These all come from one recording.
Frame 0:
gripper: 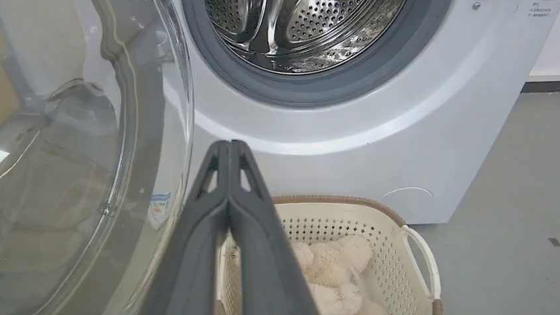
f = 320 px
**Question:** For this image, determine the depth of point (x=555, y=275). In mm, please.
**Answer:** 672 mm

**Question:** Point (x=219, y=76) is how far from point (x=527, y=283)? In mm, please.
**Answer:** 678 mm

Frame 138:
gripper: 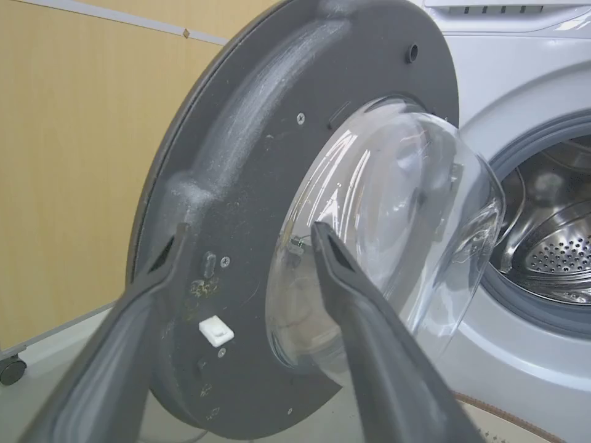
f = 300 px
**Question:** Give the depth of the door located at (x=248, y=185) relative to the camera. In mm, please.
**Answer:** 187 mm

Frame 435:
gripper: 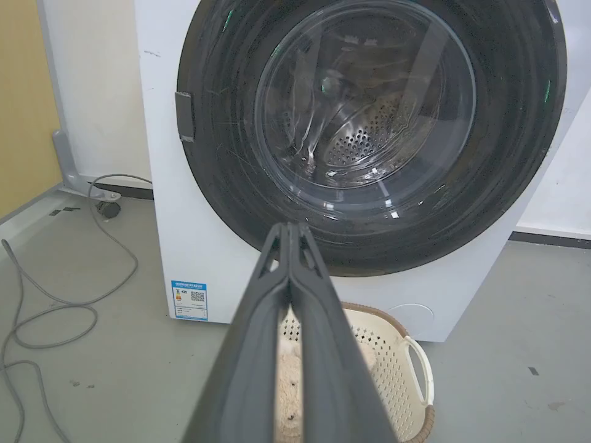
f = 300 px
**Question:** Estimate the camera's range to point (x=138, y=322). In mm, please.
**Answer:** 680 mm

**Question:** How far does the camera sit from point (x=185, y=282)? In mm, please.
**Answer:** 597 mm

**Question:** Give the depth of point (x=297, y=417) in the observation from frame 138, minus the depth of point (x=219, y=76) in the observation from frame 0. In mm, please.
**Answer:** -107 mm

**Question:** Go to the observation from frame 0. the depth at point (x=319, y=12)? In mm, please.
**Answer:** 774 mm

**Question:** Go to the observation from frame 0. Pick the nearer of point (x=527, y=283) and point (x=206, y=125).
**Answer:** Point (x=206, y=125)

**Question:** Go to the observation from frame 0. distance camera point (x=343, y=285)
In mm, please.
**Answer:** 488 mm

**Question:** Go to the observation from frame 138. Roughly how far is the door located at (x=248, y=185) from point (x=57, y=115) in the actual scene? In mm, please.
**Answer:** 565 mm

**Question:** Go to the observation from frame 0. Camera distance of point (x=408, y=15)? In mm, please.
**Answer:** 452 mm

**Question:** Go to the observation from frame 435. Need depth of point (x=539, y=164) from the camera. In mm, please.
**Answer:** 402 mm

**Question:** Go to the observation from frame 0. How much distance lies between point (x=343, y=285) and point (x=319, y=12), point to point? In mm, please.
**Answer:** 604 mm

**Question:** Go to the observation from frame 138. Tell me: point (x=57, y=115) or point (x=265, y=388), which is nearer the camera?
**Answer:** Point (x=265, y=388)

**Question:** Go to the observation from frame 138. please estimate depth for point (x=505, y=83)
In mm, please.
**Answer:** 446 mm

